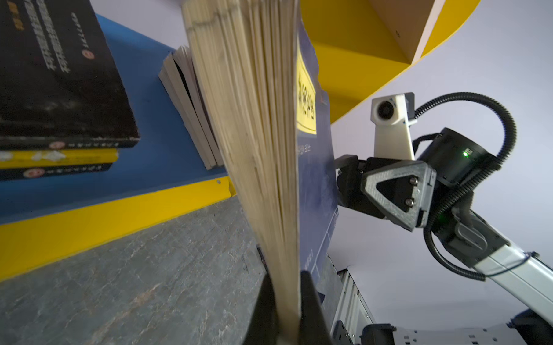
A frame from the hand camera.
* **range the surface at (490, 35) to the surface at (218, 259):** 83.3 centimetres.
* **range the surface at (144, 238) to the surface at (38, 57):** 23.4 centimetres.
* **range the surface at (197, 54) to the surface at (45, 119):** 11.1 centimetres.
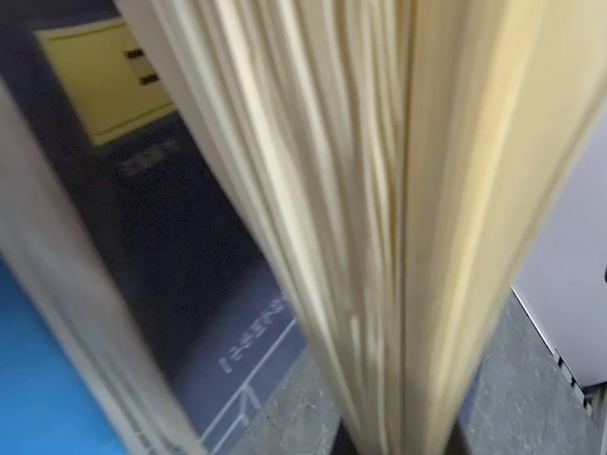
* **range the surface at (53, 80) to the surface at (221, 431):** 10.3 centimetres.
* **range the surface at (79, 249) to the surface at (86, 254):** 0.2 centimetres.
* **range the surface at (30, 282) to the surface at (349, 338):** 13.3 centimetres.
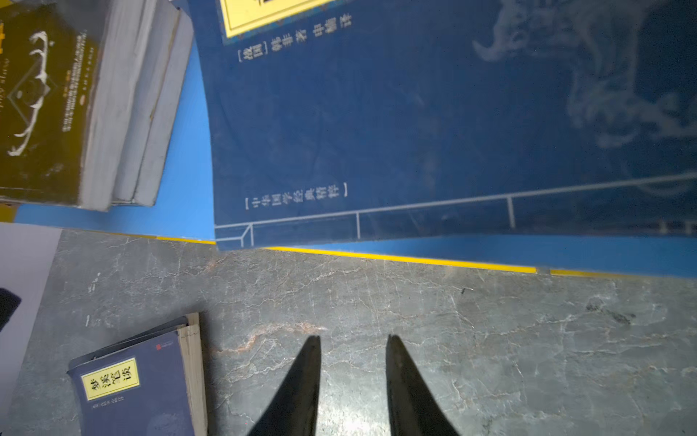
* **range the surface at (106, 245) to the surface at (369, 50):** 56.3 centimetres.
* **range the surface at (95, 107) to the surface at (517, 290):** 32.3 centimetres.
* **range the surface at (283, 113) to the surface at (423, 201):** 6.5 centimetres.
